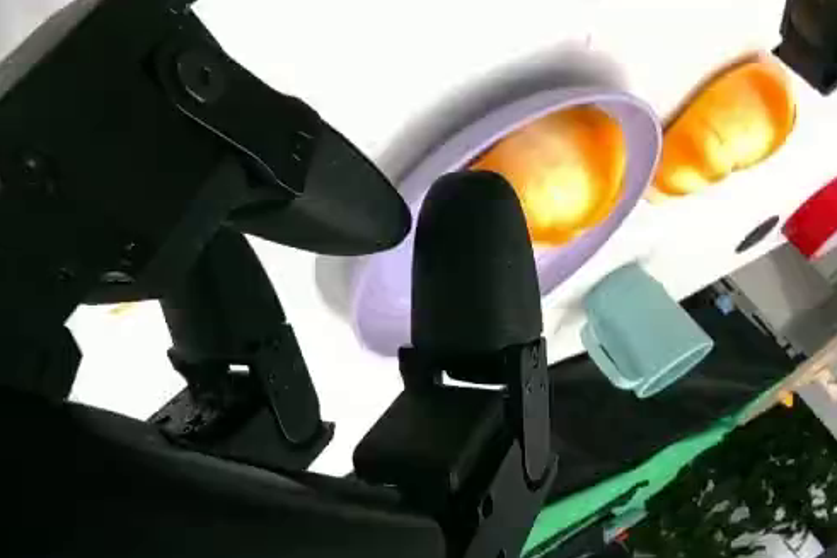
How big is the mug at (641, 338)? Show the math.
Real size: about 11.2 cm
Edge pixels: (593, 287), (678, 378)
Apparent size = sqrt((678 - 593)^2 + (378 - 287)^2) = 125 px
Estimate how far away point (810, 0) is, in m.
0.216
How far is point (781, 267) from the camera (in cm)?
211.1
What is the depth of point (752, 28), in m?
0.366
